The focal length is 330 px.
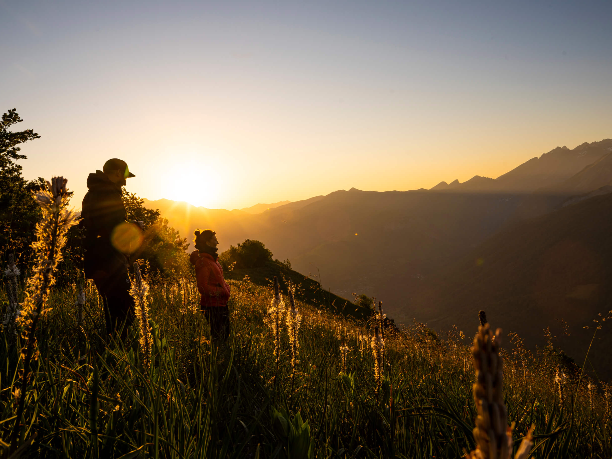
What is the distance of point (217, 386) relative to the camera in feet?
8.15

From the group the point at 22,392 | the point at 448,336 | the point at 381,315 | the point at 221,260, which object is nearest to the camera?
the point at 22,392

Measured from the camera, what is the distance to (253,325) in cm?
578

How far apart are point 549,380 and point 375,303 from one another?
649 cm

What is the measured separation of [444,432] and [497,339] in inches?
81.6

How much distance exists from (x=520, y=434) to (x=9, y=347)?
4279mm

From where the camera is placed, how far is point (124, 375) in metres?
2.59

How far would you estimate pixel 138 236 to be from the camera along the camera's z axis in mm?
4600

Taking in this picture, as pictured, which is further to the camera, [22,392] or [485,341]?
[22,392]

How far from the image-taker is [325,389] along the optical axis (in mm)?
2505

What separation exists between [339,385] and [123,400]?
1.82 m

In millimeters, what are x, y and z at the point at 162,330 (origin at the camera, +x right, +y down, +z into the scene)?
(-1729, 1228, 4086)

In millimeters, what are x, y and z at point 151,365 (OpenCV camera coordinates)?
(-1142, 1008, 2503)

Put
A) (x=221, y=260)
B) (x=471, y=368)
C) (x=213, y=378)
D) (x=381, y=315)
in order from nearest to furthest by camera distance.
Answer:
(x=213, y=378), (x=381, y=315), (x=471, y=368), (x=221, y=260)

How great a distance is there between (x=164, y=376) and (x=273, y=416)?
103 centimetres

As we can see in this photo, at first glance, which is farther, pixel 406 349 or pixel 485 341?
pixel 406 349

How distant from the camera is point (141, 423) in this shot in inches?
80.0

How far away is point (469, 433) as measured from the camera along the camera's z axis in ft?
6.23

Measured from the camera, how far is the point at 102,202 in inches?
179

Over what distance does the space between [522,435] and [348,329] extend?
255 inches

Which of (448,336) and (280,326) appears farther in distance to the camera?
(448,336)

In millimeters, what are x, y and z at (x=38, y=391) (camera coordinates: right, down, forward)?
(-1682, 1020, 2138)

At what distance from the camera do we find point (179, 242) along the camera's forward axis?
42335 mm
